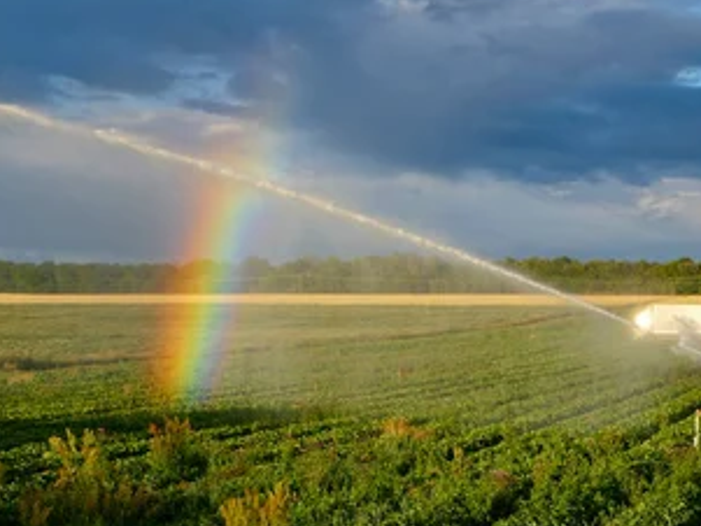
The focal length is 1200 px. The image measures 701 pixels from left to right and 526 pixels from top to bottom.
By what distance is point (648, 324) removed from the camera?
63358 millimetres

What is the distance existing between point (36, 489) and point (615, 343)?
52811 millimetres

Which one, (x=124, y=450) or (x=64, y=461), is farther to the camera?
(x=124, y=450)

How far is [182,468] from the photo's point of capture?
2205 centimetres

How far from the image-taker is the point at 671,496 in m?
17.6

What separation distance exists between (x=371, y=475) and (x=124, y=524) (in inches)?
191

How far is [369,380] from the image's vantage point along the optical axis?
4486cm

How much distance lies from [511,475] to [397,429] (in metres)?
6.33

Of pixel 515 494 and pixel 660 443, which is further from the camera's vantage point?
pixel 660 443

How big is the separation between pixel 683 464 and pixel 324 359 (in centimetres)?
3888

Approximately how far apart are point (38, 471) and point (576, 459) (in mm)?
9750

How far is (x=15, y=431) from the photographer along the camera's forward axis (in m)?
27.5

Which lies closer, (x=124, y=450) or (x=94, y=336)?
(x=124, y=450)

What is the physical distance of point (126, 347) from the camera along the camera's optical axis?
6732 centimetres

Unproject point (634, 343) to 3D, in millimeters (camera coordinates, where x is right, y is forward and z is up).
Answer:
(15894, 66054, -4478)

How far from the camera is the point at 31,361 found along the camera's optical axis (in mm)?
54578

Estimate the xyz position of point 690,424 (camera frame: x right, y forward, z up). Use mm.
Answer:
(8245, 28419, -3917)

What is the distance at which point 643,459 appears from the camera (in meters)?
21.8

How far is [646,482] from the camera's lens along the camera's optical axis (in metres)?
19.5

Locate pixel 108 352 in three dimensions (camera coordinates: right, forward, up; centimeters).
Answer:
(-1238, 6256, -464)

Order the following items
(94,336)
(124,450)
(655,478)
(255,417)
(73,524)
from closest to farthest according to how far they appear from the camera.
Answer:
(73,524), (655,478), (124,450), (255,417), (94,336)

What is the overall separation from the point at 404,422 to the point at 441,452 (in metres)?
3.94

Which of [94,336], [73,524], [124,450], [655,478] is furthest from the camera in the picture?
[94,336]
